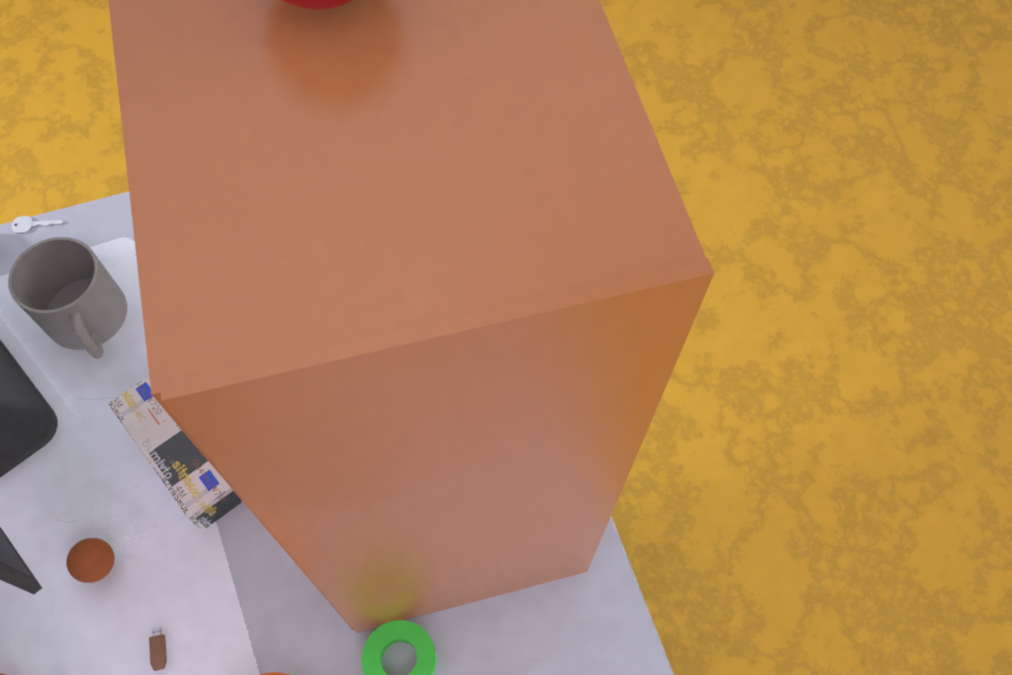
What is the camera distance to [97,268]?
90.6 cm

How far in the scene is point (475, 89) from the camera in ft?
1.35

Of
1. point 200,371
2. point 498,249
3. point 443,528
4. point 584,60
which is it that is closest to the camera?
point 200,371

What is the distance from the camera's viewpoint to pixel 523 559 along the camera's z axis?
2.463ft

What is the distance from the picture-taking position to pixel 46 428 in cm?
91.0

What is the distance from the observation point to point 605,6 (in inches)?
79.61

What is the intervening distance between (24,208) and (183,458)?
1163mm

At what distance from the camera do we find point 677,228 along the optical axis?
380mm

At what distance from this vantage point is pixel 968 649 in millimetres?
1450

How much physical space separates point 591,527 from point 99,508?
18.96 inches

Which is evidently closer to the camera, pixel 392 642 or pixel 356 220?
pixel 356 220

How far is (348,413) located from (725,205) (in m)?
1.51

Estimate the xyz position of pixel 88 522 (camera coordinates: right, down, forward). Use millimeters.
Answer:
(-390, 174, 880)

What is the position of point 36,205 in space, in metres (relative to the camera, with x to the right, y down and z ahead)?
(-0.889, -0.249, 1.782)

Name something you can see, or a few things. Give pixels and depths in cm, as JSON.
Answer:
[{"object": "mug", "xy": [60, 284], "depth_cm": 97.8}]

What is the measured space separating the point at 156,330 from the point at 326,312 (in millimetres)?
64

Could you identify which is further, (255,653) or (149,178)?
(255,653)

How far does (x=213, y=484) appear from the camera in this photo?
2.784ft
